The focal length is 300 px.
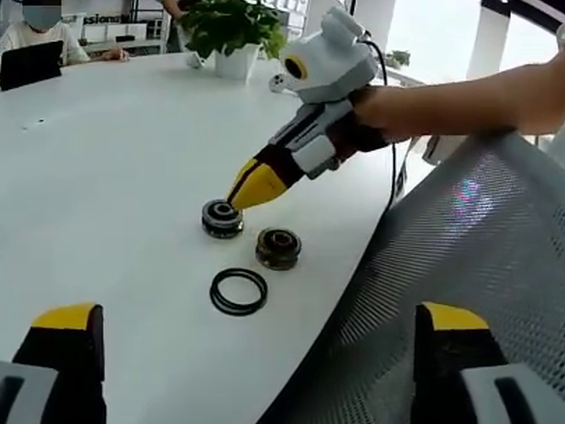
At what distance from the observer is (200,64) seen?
97.5 centimetres

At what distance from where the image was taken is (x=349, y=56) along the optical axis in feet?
0.723

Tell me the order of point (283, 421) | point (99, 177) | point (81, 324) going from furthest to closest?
point (99, 177), point (283, 421), point (81, 324)

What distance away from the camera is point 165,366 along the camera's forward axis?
0.170 metres

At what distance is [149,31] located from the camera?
7.658 ft

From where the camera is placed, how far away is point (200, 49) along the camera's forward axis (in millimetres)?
815

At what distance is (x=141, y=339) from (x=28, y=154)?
363 millimetres

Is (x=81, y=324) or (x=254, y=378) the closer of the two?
(x=81, y=324)

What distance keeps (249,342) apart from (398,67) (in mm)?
4684

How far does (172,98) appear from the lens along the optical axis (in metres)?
0.627

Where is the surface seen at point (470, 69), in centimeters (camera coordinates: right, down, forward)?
(351.4, -247.7, 412.0)

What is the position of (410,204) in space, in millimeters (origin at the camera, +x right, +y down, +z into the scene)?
(164, -6, 353)

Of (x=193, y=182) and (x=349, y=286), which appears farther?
(x=193, y=182)

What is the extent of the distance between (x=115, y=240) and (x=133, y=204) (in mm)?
60

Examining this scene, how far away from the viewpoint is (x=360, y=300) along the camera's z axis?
27.2 centimetres

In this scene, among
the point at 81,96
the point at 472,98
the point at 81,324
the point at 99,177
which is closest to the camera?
the point at 81,324

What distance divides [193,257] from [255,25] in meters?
0.782

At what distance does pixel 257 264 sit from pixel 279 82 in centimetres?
69.3

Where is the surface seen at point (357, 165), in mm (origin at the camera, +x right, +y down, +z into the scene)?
(131, -79, 497)

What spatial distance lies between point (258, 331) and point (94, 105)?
58.9cm

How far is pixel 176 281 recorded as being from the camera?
232mm

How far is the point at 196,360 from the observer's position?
0.180 m
